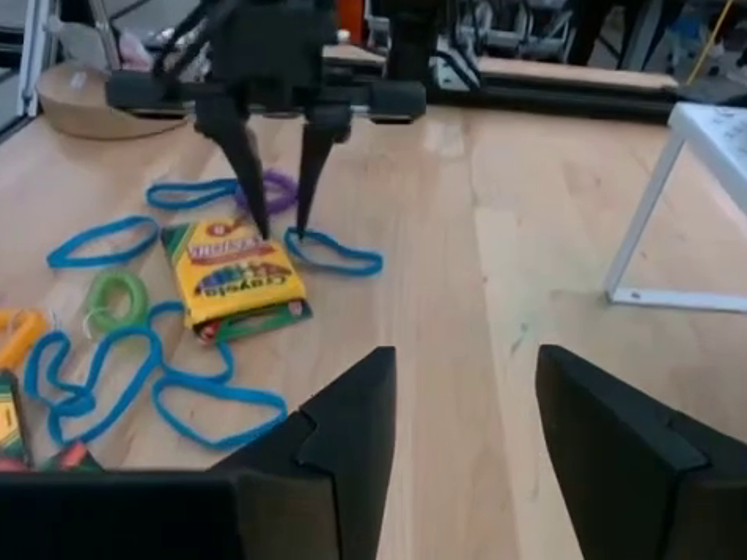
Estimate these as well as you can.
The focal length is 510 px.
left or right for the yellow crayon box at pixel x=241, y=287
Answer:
Left for the yellow crayon box at pixel x=241, y=287.
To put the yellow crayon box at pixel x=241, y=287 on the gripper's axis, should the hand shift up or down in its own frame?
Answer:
You'd move down.
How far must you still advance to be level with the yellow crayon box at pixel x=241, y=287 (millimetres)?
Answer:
193 mm along the approach axis.
